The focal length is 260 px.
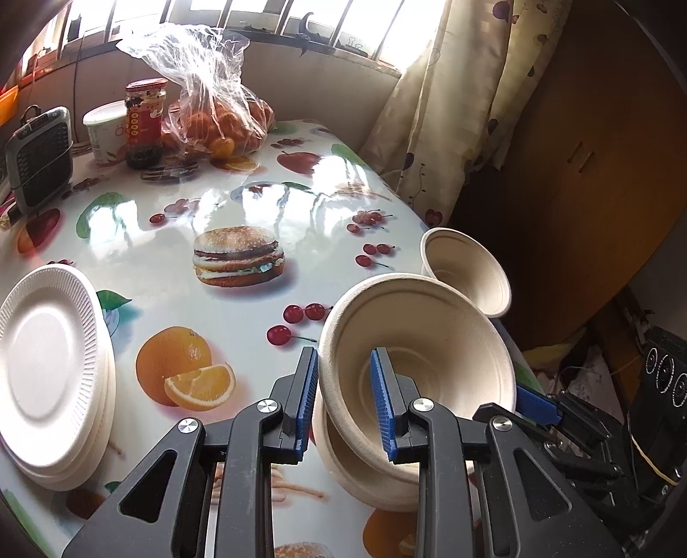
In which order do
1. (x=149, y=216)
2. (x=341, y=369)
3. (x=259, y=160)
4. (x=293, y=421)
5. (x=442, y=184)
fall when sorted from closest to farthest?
(x=293, y=421), (x=341, y=369), (x=149, y=216), (x=259, y=160), (x=442, y=184)

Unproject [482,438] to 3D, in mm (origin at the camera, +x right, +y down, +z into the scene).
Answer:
(45, 48, 65)

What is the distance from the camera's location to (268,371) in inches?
7.52

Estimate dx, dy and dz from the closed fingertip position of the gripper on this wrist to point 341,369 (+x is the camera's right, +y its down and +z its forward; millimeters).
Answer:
(0, 11, 12)

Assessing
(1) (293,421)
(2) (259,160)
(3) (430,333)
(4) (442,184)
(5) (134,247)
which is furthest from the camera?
(4) (442,184)

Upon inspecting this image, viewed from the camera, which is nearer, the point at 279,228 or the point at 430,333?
the point at 430,333

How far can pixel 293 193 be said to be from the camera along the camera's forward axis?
349 millimetres

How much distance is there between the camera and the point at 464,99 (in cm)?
41.7

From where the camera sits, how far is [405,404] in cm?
8.0

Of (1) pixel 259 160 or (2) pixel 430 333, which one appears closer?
(2) pixel 430 333

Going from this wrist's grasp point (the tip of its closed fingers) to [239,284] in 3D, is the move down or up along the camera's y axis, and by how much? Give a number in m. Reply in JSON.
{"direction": "up", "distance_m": 0.038}

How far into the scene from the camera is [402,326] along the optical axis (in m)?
0.17

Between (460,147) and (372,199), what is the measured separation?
0.951ft

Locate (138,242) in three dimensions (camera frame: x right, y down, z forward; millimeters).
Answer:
(-212, -48, 212)

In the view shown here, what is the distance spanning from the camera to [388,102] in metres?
0.60

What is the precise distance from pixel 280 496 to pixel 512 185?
1058 millimetres

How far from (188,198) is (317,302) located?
21.3 cm

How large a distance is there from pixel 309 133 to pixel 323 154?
105 millimetres

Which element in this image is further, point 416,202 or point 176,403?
point 416,202

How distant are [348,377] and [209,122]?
0.40 metres

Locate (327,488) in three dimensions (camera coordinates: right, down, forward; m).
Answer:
(-0.010, 0.142, 0.148)

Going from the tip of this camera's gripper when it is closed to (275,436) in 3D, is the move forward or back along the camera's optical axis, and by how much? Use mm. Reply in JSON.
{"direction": "back", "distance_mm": 60}

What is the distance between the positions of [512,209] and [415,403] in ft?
3.24

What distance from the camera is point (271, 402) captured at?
0.08 meters

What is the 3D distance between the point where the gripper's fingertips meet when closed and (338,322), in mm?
18

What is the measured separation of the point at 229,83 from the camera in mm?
317

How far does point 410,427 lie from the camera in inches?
2.90
